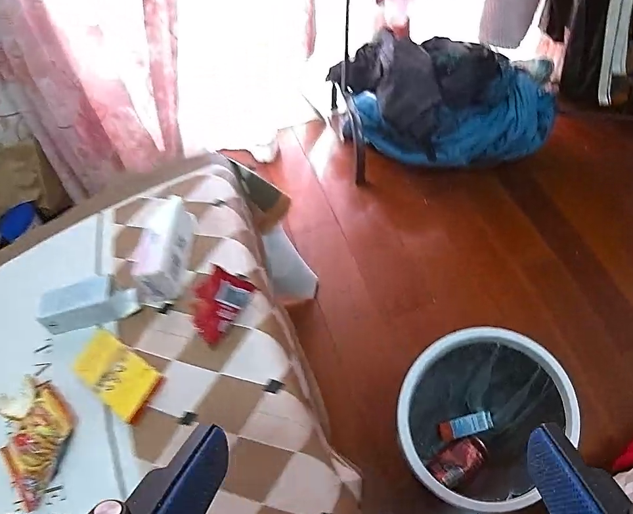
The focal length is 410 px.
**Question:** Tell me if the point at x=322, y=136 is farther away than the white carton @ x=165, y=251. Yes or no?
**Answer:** Yes.

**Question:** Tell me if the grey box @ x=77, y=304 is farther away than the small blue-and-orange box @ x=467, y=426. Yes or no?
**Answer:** No.

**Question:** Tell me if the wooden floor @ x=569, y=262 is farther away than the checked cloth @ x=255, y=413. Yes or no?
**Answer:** Yes.

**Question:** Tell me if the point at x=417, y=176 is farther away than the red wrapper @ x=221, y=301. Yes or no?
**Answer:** Yes.

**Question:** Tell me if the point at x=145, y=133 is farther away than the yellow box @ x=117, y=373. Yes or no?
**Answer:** Yes.

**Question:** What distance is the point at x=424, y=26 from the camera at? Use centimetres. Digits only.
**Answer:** 109.4

